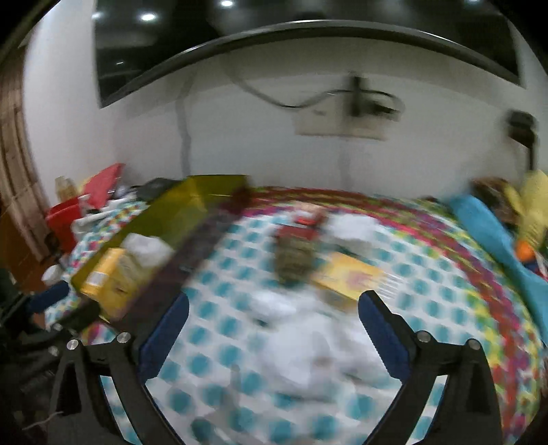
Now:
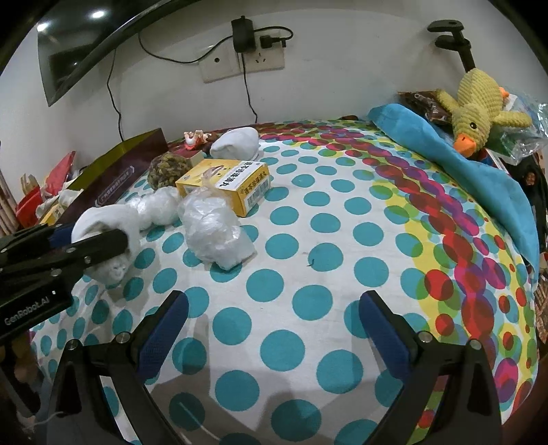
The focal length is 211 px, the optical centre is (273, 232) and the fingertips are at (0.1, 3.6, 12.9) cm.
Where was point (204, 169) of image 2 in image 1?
[346, 271]
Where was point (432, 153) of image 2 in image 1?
[501, 258]
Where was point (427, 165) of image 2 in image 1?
[496, 268]
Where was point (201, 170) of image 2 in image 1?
[341, 270]
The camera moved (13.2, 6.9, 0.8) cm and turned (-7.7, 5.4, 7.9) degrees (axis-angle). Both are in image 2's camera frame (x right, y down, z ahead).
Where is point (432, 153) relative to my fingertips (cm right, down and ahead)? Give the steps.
Same point in image 1: (501, 258)
Lens distortion: too large to triangulate
Depth ≈ 20.1 cm
Right of the camera ≈ 20.6 cm
Down from the camera ≈ -10.3 cm
From the fingertips = (right, down, depth) − fingertips = (20.6, -10.3, 20.1) − (0.1, 3.6, 12.9) = (20.5, -13.9, 7.2) cm
Between the fingers? no
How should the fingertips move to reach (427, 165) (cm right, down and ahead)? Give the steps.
Same point in image 1: (496, 268)
Lens distortion: too large to triangulate
Depth ≈ 21.3 cm
Right of the camera ≈ 20.4 cm
Down from the camera ≈ -8.8 cm
From the fingertips = (right, down, depth) − fingertips = (20.4, -8.8, 21.3) − (0.1, 3.6, 12.9) = (20.3, -12.4, 8.4) cm
Between the fingers? no
